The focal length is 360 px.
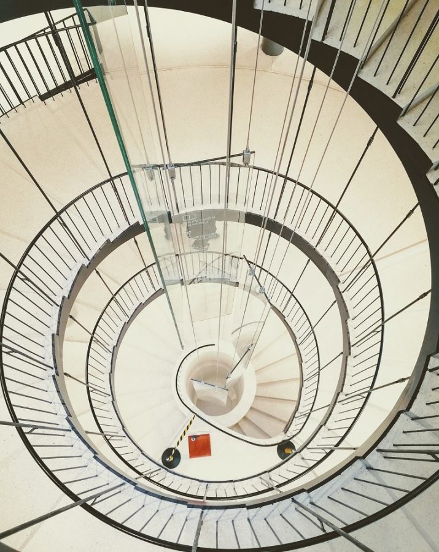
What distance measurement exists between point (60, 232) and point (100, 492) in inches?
129

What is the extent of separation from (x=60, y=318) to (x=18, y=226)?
1767 mm

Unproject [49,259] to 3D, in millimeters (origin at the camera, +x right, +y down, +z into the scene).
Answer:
(-2128, -204, 4449)

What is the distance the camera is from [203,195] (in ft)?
15.9

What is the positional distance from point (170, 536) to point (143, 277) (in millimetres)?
4132

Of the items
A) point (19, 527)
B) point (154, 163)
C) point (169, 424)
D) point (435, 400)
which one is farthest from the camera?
point (169, 424)

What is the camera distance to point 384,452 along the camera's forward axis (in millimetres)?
3070

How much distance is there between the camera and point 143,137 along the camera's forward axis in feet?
6.91

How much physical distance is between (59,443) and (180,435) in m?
3.04

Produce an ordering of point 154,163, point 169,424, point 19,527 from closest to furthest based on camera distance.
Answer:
point 19,527, point 154,163, point 169,424

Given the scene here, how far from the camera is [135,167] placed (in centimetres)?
168

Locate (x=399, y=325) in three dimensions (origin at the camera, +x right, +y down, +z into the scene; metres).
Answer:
(2.47, 0.68, 4.88)

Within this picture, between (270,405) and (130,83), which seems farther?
(270,405)

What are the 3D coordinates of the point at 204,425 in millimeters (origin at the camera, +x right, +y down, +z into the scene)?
(-266, 2697, 6414)

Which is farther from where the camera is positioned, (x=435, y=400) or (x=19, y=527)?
(x=435, y=400)

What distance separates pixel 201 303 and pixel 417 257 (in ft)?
10.6

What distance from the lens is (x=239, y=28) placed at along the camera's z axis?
20.9 feet

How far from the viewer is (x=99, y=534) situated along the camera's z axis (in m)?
3.06

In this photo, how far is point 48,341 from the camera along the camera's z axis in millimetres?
4090

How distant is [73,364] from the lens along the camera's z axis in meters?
5.44

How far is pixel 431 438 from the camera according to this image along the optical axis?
2.90 m

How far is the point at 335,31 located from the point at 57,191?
4302mm

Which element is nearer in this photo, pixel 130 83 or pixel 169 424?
pixel 130 83
